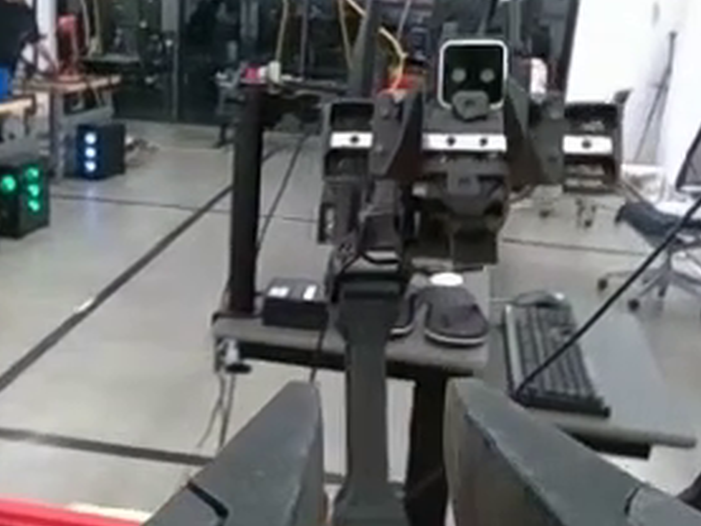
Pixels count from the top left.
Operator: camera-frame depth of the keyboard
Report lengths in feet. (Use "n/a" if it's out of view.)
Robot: 5.3 feet
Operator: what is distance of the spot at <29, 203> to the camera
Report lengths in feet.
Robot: 17.4 feet
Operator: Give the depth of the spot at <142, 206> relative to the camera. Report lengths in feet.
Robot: 20.6 feet
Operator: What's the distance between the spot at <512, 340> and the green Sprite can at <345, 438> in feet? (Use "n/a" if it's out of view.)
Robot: n/a
